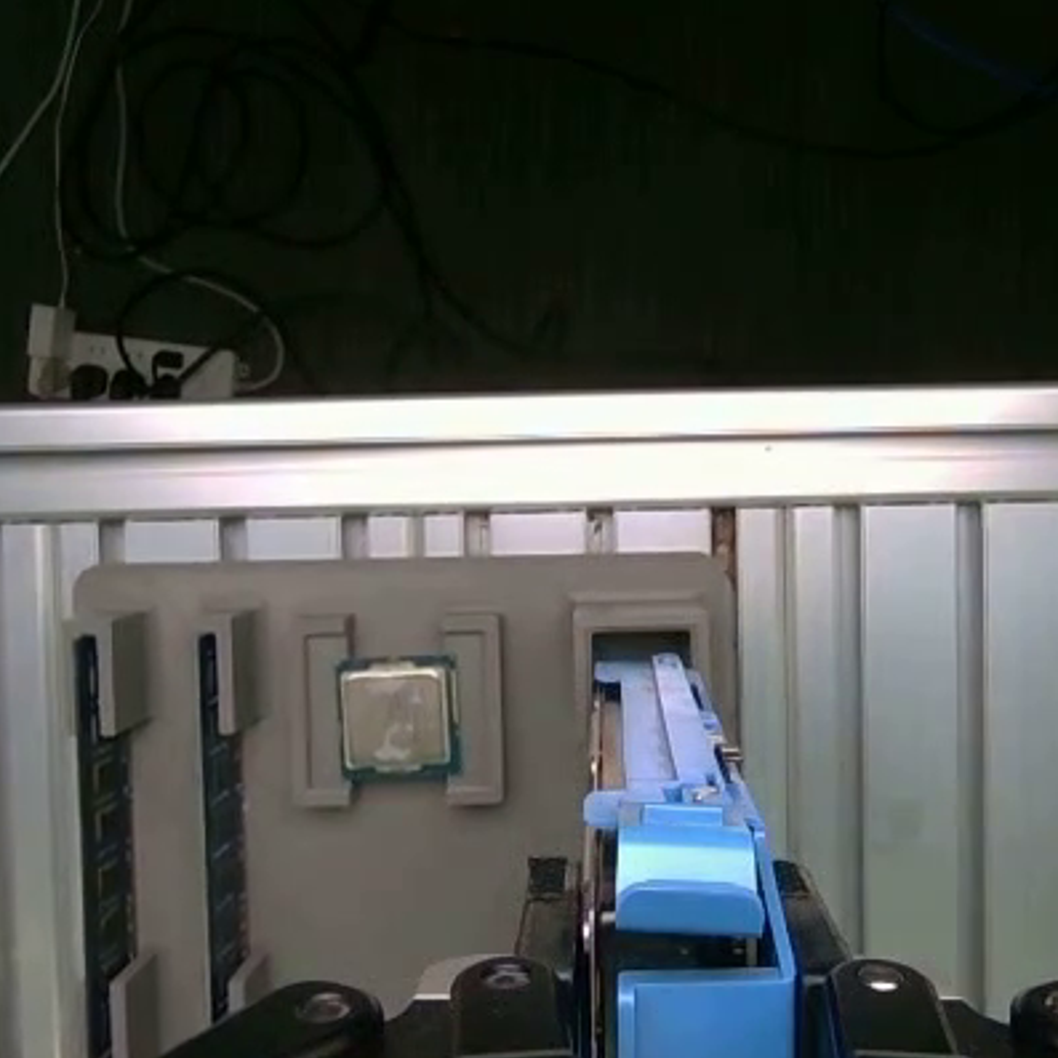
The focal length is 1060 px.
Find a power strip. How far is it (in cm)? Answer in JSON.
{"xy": [123, 358], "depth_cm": 115.3}
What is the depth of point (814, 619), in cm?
34.0
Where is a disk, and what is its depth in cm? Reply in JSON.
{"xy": [675, 838], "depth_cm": 13.5}
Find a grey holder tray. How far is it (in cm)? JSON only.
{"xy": [536, 606], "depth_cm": 33.1}
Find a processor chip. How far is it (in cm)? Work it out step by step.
Location: (398, 718)
Endpoints: (396, 659), (400, 777)
Apparent size = sqrt((400 - 396)^2 + (777 - 659)^2) = 118 px
Real size: about 3.6 cm
Distance = focal length * real size / apparent size = 1060 * 3.6 / 118 = 32.3 cm
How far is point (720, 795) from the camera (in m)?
0.153
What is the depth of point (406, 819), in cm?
33.1
